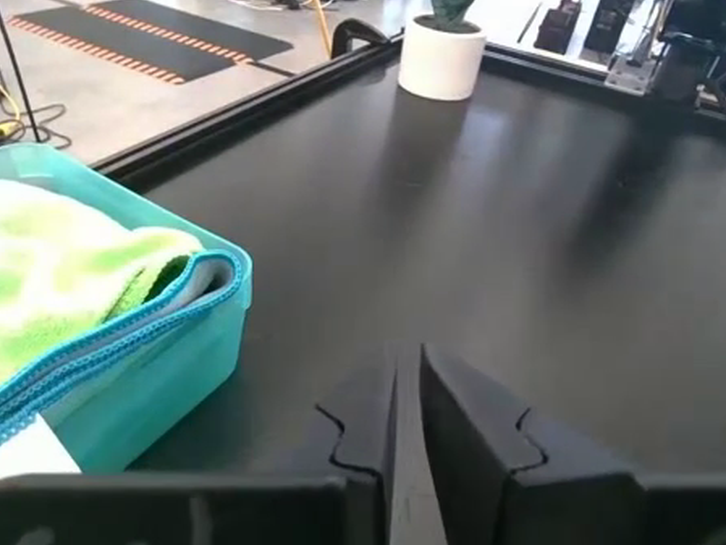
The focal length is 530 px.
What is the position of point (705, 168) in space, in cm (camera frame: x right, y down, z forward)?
(35.3, -10.7, 53.7)

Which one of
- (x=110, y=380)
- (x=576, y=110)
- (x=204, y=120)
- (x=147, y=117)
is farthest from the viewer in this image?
(x=147, y=117)

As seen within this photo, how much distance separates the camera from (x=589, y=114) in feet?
2.05

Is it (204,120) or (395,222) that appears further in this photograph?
(204,120)

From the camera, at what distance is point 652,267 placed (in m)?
0.39

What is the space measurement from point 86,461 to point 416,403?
0.507 ft

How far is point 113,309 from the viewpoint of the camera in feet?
0.68

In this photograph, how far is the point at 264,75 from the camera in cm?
298.7

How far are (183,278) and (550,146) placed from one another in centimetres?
44.9

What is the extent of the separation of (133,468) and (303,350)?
10.4 centimetres

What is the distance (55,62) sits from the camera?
284.7 centimetres

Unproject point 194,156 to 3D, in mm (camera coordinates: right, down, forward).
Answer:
(-146, -101, 455)

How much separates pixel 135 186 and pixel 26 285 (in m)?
0.21

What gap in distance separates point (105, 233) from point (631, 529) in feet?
0.87

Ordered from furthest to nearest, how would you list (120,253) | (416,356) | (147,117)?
(147,117)
(416,356)
(120,253)

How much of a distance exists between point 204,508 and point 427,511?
0.716 ft

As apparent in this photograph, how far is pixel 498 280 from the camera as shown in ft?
1.19

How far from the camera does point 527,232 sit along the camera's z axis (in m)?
0.41

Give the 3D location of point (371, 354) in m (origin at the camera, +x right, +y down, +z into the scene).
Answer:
(0.004, 0.047, 0.298)

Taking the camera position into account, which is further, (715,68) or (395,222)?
(715,68)

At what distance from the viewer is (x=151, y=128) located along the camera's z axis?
7.806 feet

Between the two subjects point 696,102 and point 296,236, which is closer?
point 296,236

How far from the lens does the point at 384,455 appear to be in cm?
6.3
